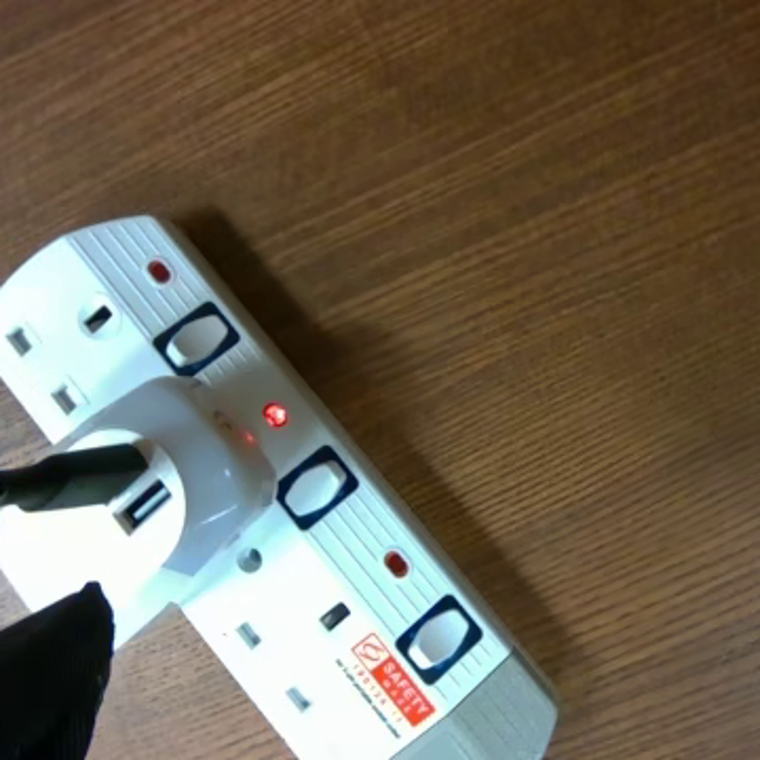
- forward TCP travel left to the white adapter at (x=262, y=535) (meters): 0.08
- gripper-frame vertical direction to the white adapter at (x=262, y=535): down
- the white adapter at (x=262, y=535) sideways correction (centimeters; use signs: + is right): -5
